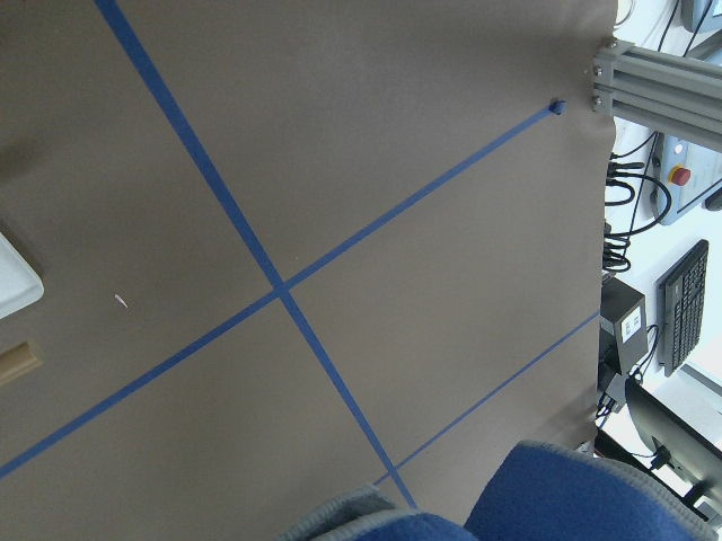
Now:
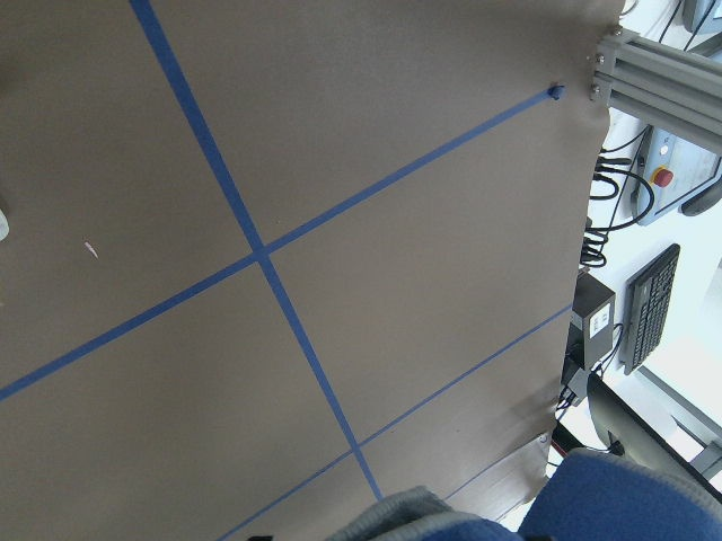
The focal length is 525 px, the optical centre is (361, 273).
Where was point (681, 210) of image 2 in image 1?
[705, 205]
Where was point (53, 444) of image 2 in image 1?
[98, 487]
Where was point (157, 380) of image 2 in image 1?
[192, 419]
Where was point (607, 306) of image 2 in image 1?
[637, 308]
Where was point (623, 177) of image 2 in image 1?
[638, 180]
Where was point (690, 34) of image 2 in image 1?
[691, 34]
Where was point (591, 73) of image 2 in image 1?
[591, 86]
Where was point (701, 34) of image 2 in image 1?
[701, 33]
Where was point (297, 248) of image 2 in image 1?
[315, 281]
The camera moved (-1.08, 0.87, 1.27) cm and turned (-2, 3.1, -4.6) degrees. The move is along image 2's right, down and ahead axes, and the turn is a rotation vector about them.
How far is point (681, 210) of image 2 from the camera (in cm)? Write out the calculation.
Same point in image 1: (705, 205)
Lens distortion: small
With the camera's turn undone = (705, 205) rotated by (2, -3.1, 4.6) degrees = (672, 215)
Disparity in x = 672 − 681 = -9 px, too small to triangulate
Estimated depth ≈ 106.2 cm
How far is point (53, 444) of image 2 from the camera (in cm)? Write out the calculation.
Same point in image 1: (98, 487)
Lens distortion: small
With the camera's turn undone = (98, 487) rotated by (2, -3.1, 4.6) degrees = (49, 449)
Disparity in y = 449 − 444 = 5 px, too small to triangulate
Estimated depth ≈ 44.0 cm
